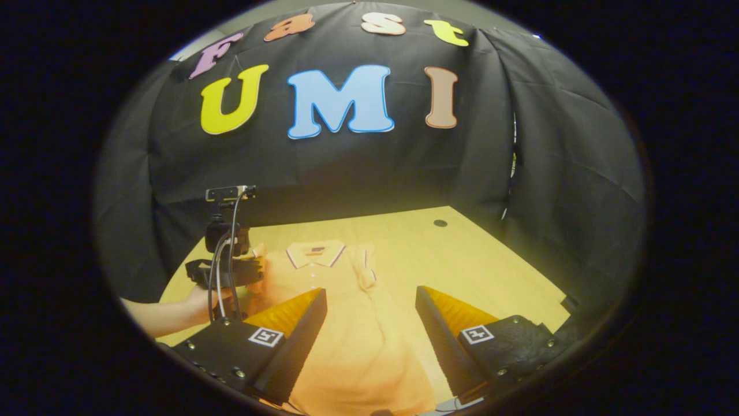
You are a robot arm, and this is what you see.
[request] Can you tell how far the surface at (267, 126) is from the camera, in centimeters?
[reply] About 47.8 centimeters
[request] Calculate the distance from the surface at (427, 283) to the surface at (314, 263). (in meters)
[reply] About 0.287 meters
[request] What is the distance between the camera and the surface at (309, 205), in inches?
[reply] About 25.2 inches
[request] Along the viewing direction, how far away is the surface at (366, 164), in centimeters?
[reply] About 60.9 centimeters
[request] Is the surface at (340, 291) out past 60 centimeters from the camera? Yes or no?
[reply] No
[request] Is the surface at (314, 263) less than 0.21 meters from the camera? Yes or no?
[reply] No
